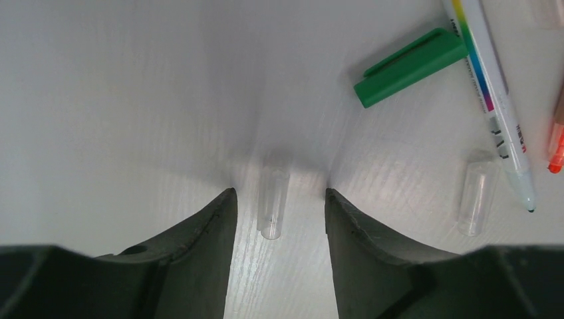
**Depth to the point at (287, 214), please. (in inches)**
about 6.3 inches

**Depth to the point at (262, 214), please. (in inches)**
about 6.3 inches

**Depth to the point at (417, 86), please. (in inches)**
about 4.8 inches

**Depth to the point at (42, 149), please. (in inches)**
about 5.7 inches

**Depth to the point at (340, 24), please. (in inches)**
about 4.4 inches

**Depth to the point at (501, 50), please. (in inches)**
about 4.4 inches

